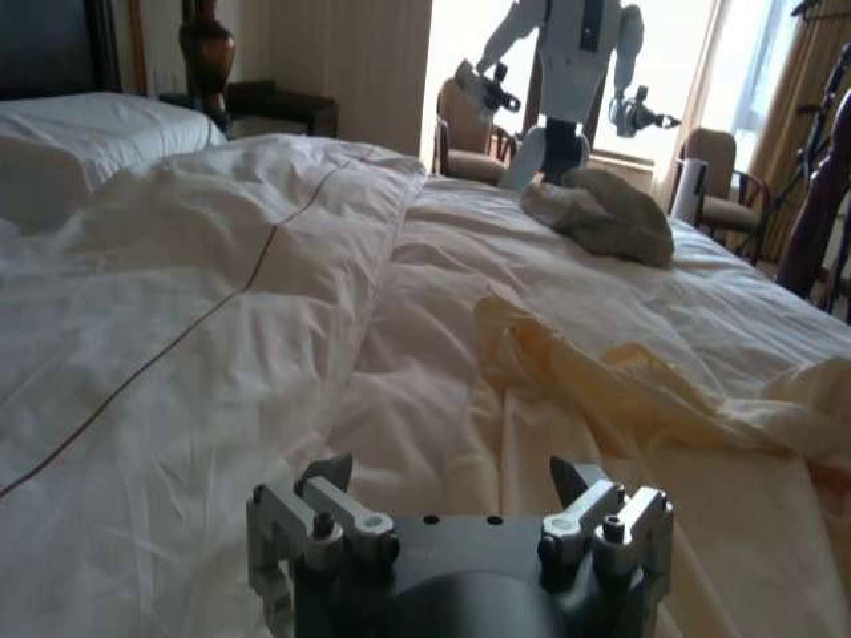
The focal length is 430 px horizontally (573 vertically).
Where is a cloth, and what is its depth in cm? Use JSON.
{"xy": [609, 218], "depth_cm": 115.9}
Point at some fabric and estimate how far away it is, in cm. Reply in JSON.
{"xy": [63, 145], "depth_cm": 85.2}
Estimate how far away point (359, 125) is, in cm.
323.3
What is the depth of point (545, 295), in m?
0.827
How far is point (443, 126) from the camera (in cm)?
321.9
